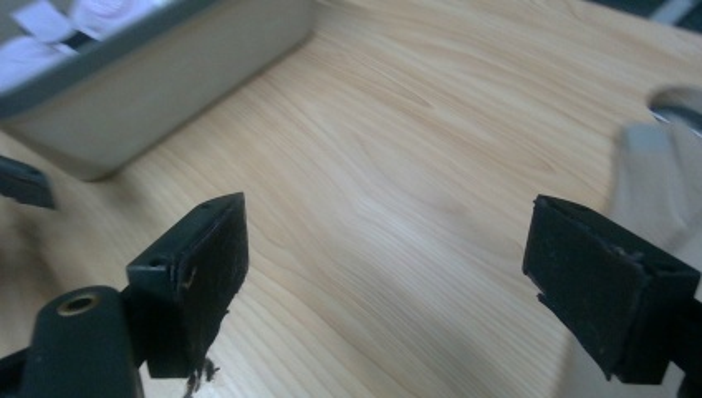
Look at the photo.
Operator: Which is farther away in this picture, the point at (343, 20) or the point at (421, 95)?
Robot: The point at (343, 20)
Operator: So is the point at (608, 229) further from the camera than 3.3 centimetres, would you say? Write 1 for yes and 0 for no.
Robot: 1
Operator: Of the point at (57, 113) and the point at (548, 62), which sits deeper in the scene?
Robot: The point at (548, 62)
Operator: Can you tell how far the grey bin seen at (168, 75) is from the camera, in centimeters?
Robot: 25.8 centimetres
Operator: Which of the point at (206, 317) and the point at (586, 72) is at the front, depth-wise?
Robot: The point at (206, 317)
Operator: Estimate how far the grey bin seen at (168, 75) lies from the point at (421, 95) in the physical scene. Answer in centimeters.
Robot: 18.9 centimetres
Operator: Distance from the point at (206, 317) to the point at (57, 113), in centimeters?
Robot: 22.6 centimetres
